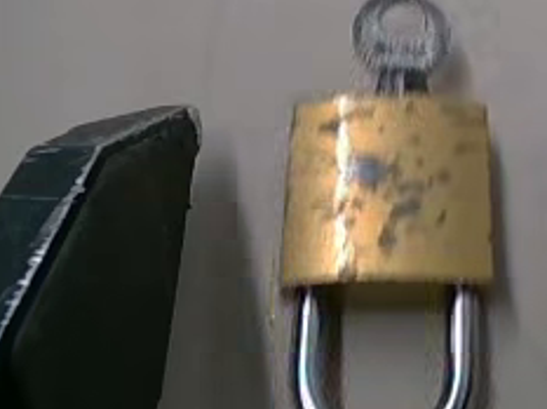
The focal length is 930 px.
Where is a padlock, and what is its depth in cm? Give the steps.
Pixel: (390, 170)
Opposite edges: (284, 216), (490, 231)
Size in pixels = sqrt((490 - 284)^2 + (231 - 216)^2) = 207 px
Actual size: about 2.2 cm
Depth = focal length * actual size / size in pixels = 930 * 2.2 / 207 = 9.9 cm
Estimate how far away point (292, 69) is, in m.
0.112
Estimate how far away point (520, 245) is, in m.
0.101
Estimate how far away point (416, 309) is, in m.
0.098
